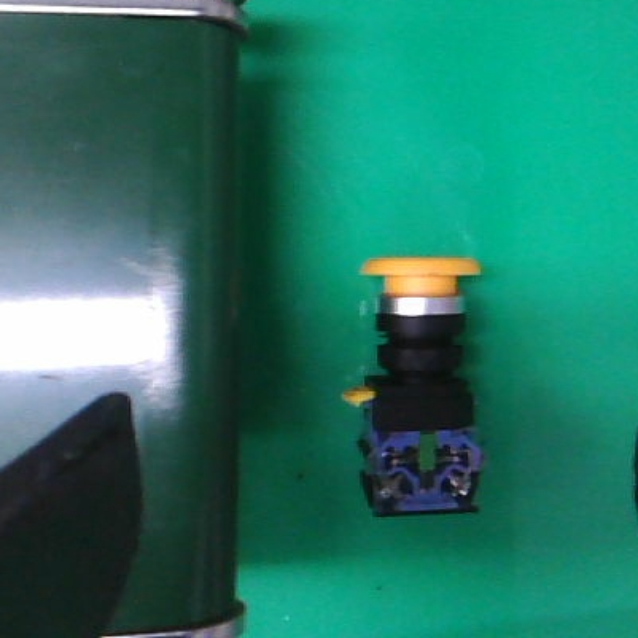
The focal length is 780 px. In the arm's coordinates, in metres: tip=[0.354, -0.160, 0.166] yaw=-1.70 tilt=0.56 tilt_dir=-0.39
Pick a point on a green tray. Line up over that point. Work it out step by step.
Green tray: pixel (565, 81)
Spot straight below the gripper: (336, 413)
Gap right in the image ≈ 0.089 m
Gap up in the image ≈ 0.122 m
Image right, in the arm's axes = (cos(yaw), sin(yaw)) = (cos(-1.70), sin(-1.70)) = (-0.129, -0.992)
Image up, in the arm's axes = (-sin(yaw), cos(yaw)) = (0.992, -0.129)
Move = gap right · image right + gap up · image up = 0.089 · (-0.129, -0.992) + 0.122 · (0.992, -0.129) = (0.110, -0.104) m
Goal = tip + move = (0.354, -0.160) + (0.110, -0.104) = (0.464, -0.264) m
Length of the move = √(0.110² + (-0.104)²) = 0.151 m
Already lined up (within 0.02 m)? 0.151 ≥ 0.02, so no
